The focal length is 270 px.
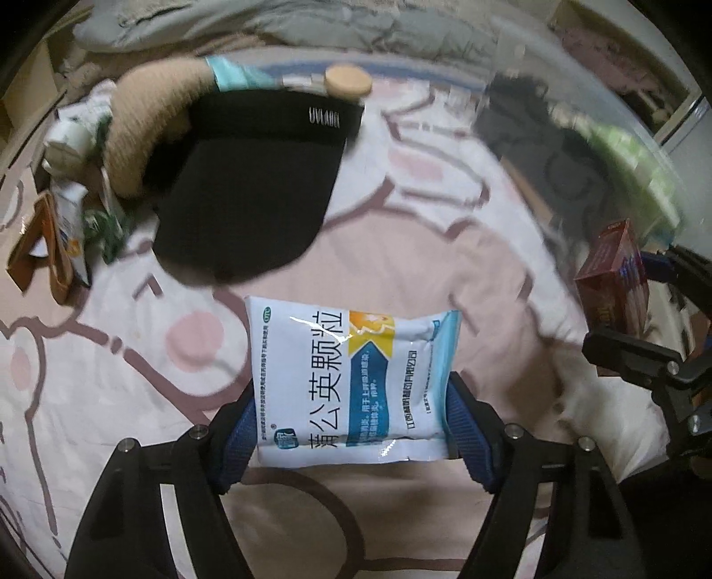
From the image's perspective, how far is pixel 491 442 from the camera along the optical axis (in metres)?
0.072

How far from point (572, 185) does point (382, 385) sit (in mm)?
310

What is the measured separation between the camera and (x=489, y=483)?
6.3 centimetres

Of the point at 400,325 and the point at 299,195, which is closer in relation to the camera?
the point at 400,325

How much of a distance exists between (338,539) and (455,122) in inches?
20.03

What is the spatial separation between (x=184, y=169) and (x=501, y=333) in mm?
310

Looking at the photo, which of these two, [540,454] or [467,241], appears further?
[467,241]

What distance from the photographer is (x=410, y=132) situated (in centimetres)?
29.0

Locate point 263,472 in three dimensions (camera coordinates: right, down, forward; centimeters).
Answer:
(-5.9, 10.8, 14.7)

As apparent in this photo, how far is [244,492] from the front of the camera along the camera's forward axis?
13.9 cm

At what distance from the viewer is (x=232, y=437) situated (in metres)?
0.076

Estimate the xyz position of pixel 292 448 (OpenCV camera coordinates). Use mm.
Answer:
(-25, 58, 99)

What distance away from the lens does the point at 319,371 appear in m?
0.105

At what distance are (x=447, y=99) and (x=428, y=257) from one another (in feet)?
1.085

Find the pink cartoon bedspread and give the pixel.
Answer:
[111, 400]

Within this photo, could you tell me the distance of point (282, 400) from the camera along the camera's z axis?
3.96 inches

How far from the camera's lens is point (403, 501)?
0.153 m
